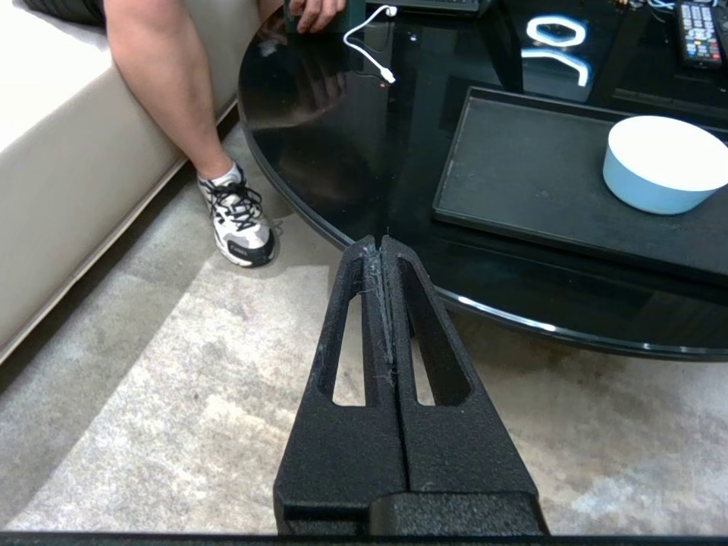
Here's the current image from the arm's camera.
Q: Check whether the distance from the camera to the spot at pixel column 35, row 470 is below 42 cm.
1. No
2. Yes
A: 1
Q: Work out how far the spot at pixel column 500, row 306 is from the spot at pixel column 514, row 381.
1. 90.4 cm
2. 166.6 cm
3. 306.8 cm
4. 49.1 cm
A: 4
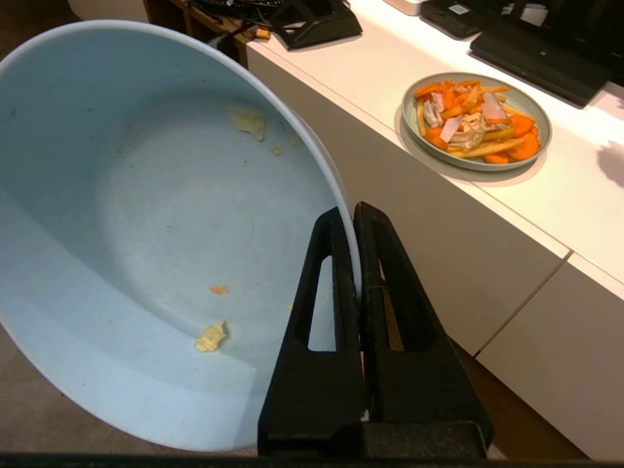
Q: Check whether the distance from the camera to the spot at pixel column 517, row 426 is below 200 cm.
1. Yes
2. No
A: 1
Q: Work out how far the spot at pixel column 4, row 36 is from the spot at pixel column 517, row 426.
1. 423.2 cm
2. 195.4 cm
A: 2
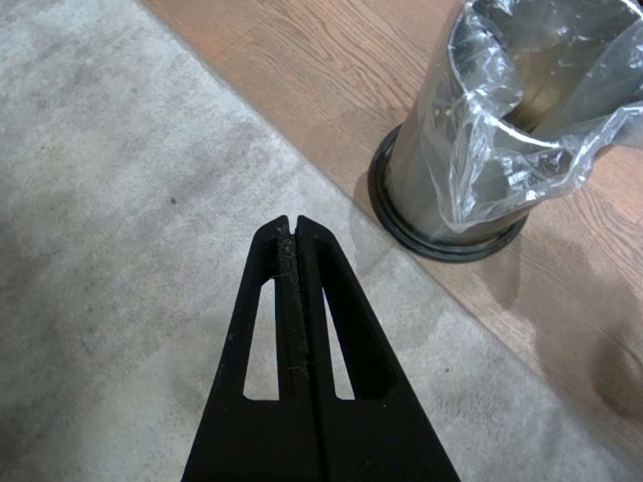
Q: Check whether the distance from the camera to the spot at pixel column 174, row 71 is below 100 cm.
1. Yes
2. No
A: 1
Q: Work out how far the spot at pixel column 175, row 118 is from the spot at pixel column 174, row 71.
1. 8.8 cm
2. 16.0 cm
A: 1
